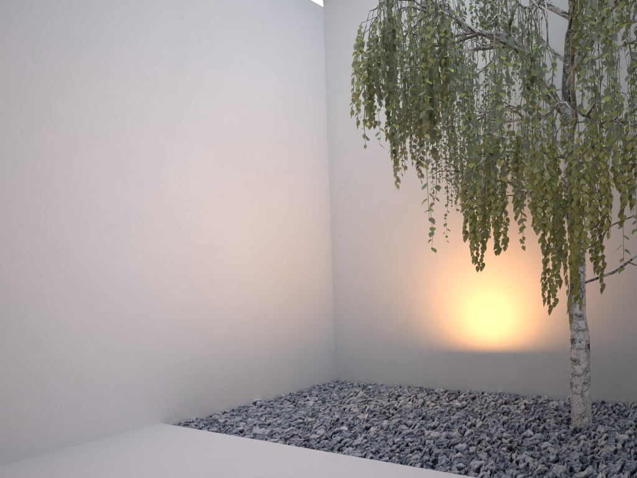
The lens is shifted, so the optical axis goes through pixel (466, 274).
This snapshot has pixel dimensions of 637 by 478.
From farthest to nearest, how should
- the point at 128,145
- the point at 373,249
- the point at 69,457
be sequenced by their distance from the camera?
the point at 373,249
the point at 128,145
the point at 69,457

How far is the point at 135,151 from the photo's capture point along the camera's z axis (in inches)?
124

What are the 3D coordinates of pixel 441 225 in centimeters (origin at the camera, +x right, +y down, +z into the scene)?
(-19, -37, 392)

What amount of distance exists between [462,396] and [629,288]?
4.33 ft

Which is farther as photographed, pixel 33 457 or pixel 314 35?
pixel 314 35

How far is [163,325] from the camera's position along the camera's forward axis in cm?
327

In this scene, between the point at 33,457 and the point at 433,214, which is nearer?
the point at 33,457

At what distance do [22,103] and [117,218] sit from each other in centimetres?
71

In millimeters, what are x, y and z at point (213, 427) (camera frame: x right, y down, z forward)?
(-1499, 919, 3146)

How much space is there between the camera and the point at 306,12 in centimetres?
436

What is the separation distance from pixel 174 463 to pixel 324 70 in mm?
3356

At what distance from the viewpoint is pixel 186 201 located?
11.2 ft

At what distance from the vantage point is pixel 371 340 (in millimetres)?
4289

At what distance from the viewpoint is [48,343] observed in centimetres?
275

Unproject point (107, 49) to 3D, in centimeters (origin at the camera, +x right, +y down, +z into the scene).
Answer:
(-211, -131, 304)

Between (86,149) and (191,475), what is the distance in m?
1.96

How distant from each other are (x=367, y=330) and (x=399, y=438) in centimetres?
172

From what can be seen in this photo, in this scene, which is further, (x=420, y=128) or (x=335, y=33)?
(x=335, y=33)

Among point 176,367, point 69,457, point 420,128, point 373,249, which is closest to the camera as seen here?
point 420,128

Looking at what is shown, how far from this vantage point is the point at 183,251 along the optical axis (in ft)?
11.1

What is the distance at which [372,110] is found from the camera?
2.38 m

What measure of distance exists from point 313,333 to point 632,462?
289 centimetres

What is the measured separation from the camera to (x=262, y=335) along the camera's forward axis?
12.7ft
